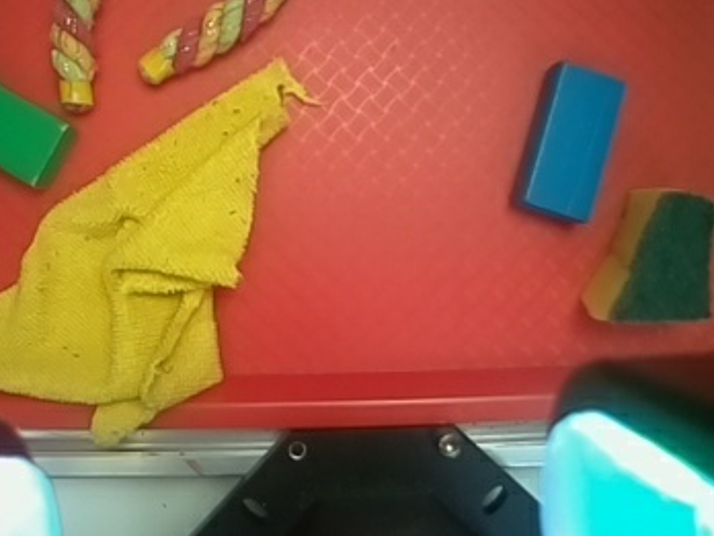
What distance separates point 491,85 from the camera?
0.978 ft

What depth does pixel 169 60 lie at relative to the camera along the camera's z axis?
279 mm

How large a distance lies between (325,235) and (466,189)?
65mm

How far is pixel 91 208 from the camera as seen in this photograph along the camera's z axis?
273 millimetres

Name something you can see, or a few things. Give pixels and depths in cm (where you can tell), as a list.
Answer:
- red plastic tray (376, 309): 29.6 cm
- crumpled yellow cloth (138, 253)

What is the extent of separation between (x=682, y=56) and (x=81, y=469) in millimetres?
326

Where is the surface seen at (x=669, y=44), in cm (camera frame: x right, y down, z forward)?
(14.4, -10.1, 30.6)

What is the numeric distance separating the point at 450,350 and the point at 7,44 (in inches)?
9.32

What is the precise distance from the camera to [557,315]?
0.304 meters

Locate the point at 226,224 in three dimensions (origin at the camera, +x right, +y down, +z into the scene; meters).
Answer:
(-0.053, -0.017, 0.276)

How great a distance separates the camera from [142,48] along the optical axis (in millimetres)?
283

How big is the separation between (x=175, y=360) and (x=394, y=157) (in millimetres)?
126

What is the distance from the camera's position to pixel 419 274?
0.297 m

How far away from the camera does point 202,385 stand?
27.7cm

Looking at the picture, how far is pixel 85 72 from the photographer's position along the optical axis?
0.275 m
